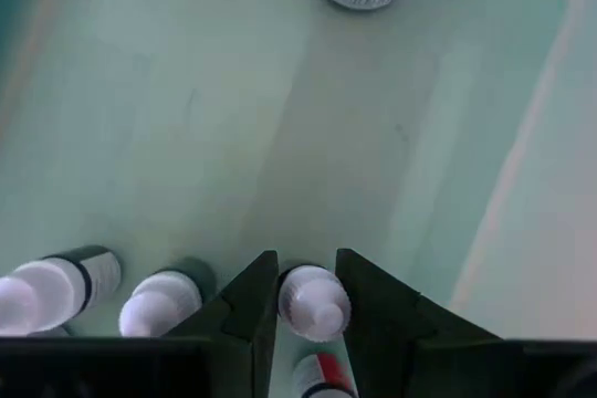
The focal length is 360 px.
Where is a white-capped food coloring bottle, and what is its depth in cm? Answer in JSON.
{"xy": [313, 304], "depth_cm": 8.3}
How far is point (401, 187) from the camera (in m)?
0.129
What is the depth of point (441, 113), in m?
0.129
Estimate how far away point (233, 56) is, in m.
0.128
